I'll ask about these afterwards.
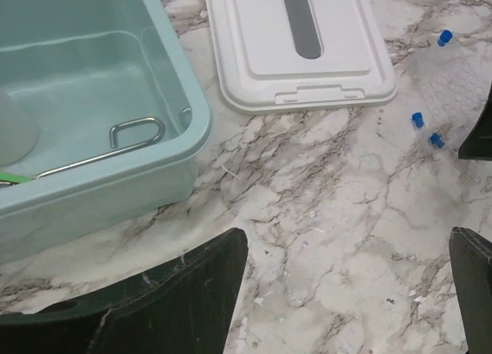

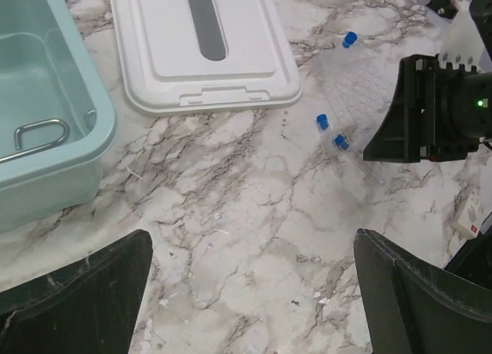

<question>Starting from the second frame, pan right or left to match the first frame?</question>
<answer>left</answer>
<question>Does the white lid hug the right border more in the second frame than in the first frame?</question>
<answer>no</answer>
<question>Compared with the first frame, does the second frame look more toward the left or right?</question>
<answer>right</answer>
